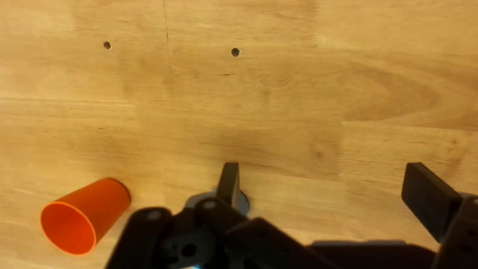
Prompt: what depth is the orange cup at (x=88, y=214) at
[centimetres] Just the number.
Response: 36.1

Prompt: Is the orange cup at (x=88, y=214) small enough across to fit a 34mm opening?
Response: No.

